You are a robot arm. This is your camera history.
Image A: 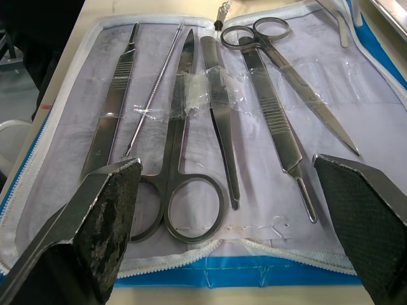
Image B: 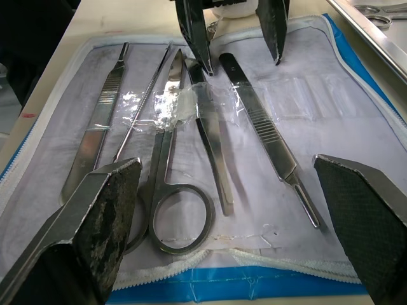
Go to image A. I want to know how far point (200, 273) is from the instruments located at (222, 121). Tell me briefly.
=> Roughly 0.064 meters.
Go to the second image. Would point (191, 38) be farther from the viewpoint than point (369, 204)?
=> Yes
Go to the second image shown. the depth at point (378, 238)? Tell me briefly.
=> Looks like 0.062 meters.
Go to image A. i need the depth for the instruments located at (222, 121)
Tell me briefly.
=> It's 0.115 meters away.
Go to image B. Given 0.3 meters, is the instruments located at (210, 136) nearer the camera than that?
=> Yes
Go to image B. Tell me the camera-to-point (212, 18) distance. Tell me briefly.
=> Roughly 0.194 meters.
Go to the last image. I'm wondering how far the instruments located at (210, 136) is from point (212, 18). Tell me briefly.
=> Looks like 0.127 meters.
